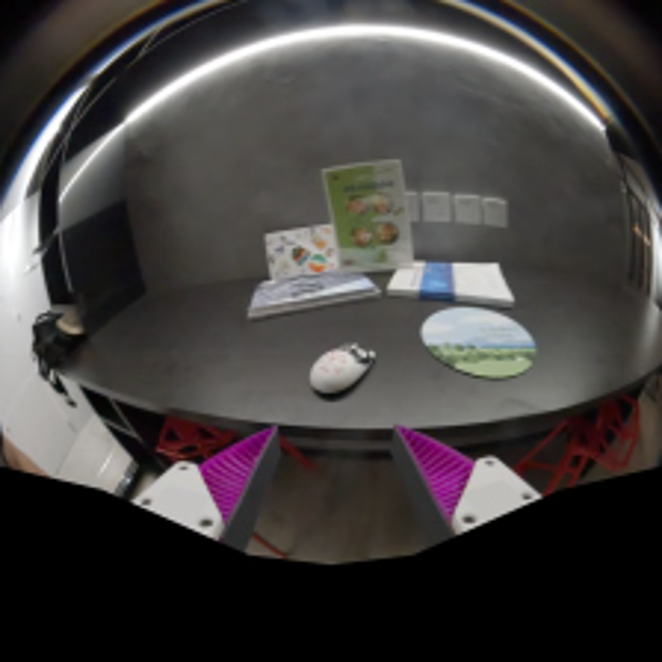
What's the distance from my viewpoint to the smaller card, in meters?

0.762

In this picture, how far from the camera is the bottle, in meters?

No bottle in view

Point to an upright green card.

(367, 214)

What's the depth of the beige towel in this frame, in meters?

Not visible

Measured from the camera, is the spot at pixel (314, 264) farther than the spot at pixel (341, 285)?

Yep

